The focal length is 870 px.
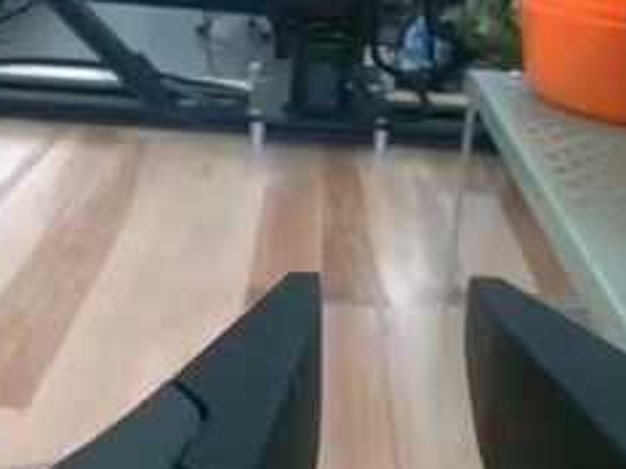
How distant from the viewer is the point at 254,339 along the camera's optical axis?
87 mm

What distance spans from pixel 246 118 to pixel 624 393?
0.683 metres

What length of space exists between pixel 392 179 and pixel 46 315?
0.296 meters

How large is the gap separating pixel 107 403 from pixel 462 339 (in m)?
0.183

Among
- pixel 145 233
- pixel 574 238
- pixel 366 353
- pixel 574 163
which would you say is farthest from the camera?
pixel 145 233

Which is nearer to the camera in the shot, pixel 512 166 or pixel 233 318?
pixel 512 166

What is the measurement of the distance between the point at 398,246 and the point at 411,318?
0.283 ft

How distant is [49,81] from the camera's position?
80.5cm

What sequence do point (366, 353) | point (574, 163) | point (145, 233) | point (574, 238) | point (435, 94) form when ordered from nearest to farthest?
point (574, 238)
point (574, 163)
point (366, 353)
point (145, 233)
point (435, 94)

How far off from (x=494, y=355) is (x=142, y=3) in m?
1.267

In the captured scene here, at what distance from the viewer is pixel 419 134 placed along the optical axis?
0.747m

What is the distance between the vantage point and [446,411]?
0.400m

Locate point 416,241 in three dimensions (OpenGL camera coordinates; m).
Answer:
(0.067, -0.003, -0.561)

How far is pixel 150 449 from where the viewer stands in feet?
0.212

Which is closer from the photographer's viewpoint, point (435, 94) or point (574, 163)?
point (574, 163)

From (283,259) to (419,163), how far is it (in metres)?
0.209

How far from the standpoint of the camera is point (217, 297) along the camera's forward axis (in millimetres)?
477

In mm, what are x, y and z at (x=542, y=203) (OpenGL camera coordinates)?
(79, 11, -302)

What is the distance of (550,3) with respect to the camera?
15.08 inches

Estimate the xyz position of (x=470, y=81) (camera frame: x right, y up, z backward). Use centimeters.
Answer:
(8.2, 8.0, -44.8)

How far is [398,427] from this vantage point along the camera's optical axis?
387 mm

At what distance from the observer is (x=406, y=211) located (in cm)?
60.0
